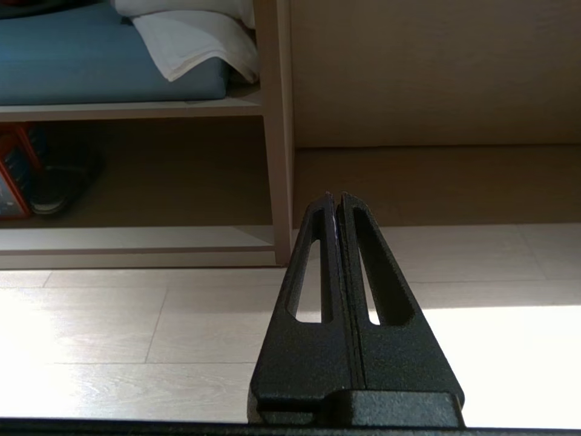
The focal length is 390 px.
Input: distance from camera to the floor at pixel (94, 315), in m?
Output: 0.901 meters
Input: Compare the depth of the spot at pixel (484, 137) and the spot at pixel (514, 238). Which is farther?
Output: the spot at pixel (484, 137)
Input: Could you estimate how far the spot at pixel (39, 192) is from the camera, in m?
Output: 1.008 meters
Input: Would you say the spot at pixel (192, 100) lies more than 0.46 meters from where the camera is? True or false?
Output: true
